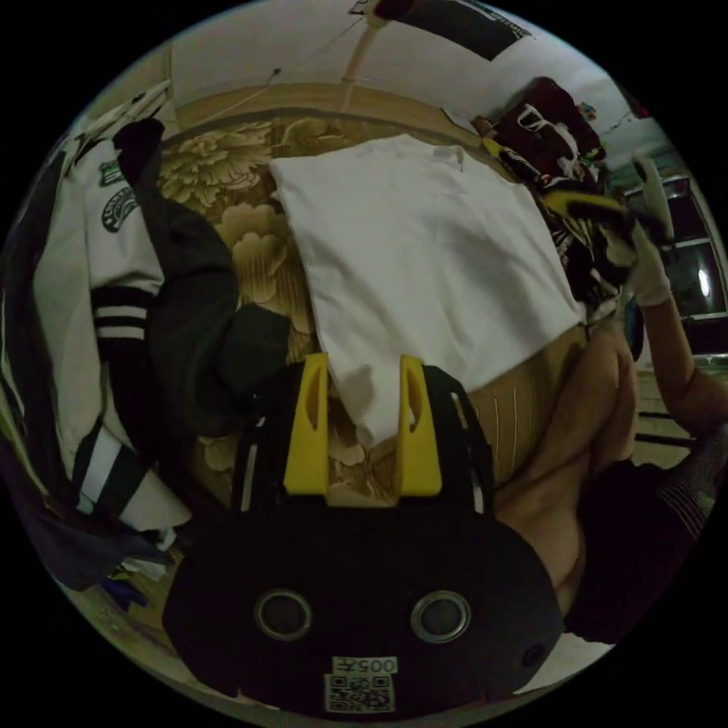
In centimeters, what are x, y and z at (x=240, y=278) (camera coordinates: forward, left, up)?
(20.3, 14.1, 10.3)

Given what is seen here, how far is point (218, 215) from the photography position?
18.8 cm

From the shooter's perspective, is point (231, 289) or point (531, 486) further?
point (531, 486)

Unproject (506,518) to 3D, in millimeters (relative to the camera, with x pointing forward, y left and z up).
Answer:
(266, -243, -255)

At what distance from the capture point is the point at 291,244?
0.221 metres

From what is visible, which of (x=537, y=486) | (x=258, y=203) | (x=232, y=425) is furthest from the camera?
(x=537, y=486)

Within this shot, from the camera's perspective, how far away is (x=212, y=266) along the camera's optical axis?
0.177m

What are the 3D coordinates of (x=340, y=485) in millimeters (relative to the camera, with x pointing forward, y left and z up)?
(230, 30, -136)

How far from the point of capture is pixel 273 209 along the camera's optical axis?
213 millimetres

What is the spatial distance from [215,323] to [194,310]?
0.105 ft

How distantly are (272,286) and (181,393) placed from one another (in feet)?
0.478

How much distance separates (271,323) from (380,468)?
207 millimetres

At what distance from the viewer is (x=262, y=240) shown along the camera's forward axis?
0.689ft

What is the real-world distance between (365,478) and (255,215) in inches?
14.06

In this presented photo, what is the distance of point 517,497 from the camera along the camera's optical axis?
0.293 metres

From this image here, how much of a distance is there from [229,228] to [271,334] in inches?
6.31

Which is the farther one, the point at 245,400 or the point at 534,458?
the point at 534,458

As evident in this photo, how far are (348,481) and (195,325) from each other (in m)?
0.234

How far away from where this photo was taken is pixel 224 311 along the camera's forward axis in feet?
0.579

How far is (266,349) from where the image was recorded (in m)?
0.182

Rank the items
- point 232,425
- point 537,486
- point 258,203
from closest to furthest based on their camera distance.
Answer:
point 232,425, point 258,203, point 537,486

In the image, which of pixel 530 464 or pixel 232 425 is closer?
pixel 232 425

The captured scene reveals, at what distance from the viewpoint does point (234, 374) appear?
0.533 ft
